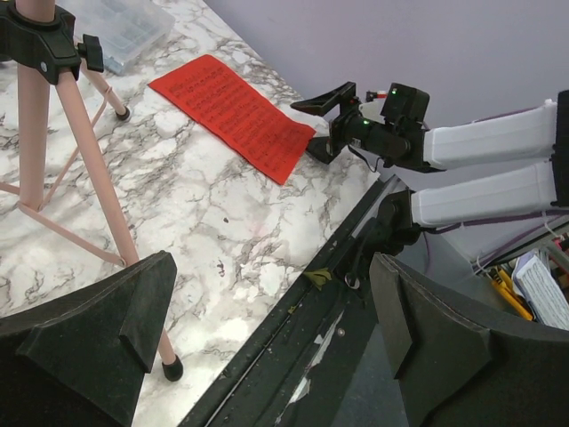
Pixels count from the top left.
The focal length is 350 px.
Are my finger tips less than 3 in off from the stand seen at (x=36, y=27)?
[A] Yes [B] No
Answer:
[B] No
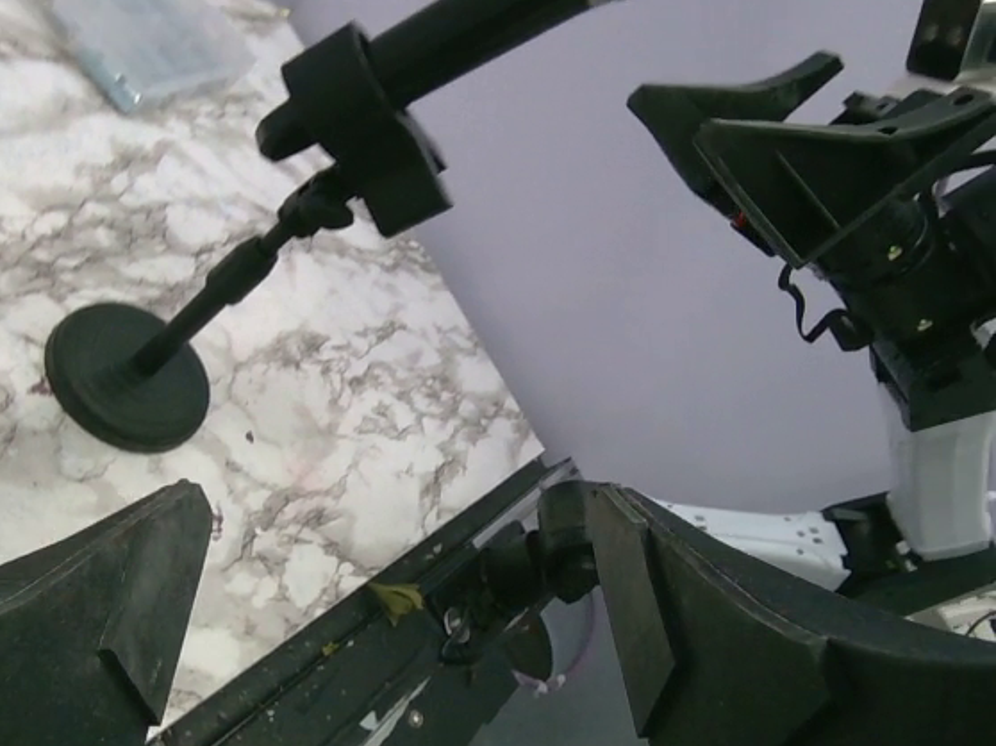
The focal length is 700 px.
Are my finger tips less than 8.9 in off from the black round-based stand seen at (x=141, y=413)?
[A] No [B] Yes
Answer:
[A] No
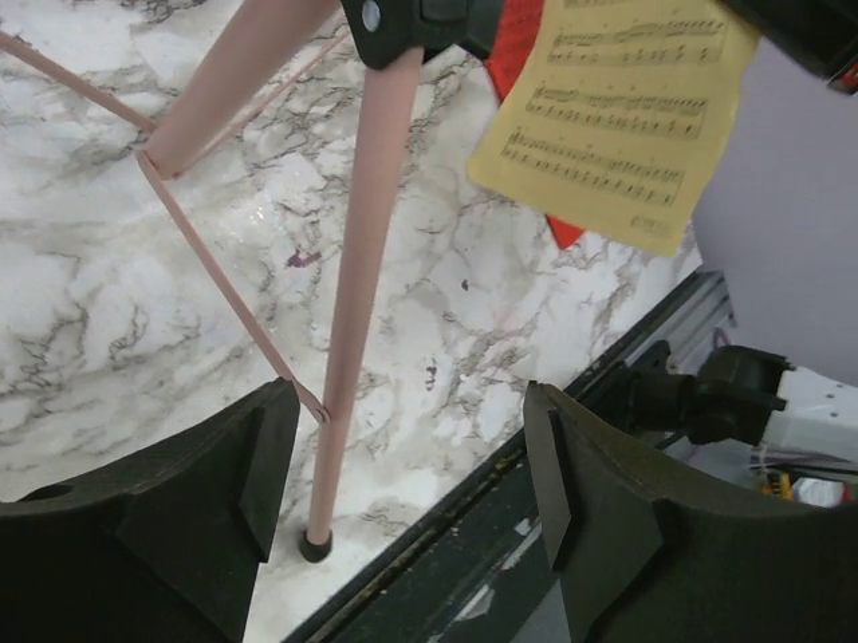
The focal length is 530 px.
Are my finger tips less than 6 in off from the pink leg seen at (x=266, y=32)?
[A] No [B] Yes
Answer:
[B] Yes
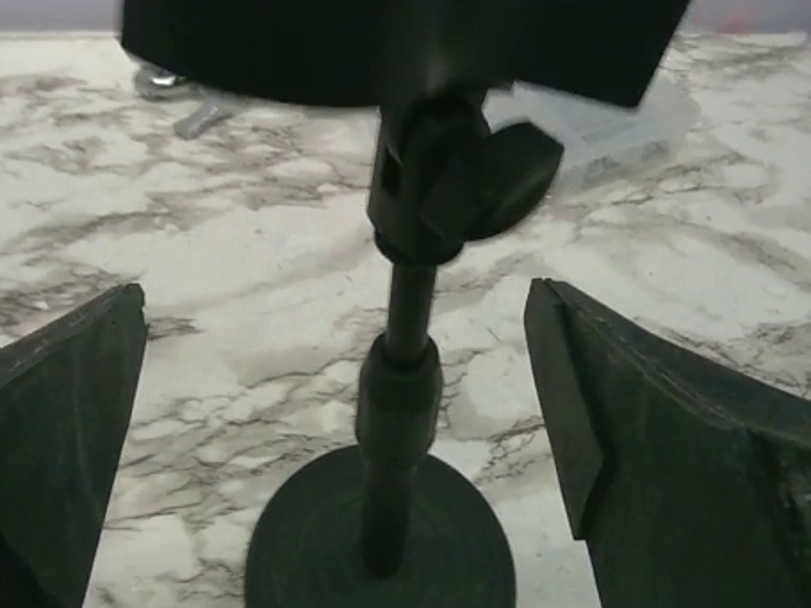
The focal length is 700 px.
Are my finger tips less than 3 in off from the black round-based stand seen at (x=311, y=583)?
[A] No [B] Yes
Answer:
[A] No
